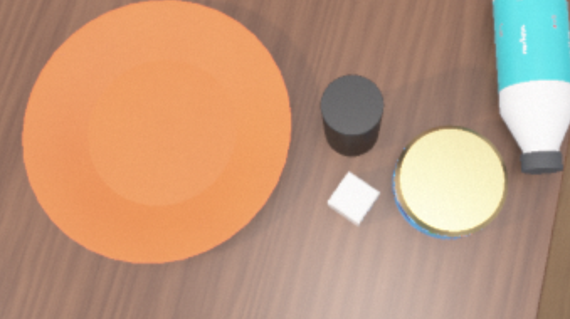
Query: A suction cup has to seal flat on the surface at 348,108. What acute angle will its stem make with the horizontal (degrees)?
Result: Approx. 90°
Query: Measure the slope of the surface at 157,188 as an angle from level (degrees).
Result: Approx. 0°
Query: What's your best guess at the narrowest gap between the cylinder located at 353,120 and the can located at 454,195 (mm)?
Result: Approx. 23 mm
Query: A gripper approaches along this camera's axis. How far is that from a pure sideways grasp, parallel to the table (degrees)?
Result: Approx. 78°
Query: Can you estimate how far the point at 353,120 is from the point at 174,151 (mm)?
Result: Approx. 164 mm
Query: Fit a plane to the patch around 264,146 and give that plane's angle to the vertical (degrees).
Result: Approx. 67°
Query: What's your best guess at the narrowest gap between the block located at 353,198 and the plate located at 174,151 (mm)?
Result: Approx. 42 mm
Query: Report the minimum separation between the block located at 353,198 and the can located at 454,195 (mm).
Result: Approx. 12 mm
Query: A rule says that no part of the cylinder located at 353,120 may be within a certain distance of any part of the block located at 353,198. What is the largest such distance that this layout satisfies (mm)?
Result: Approx. 17 mm
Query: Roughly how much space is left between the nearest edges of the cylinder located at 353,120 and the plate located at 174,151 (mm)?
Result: Approx. 26 mm
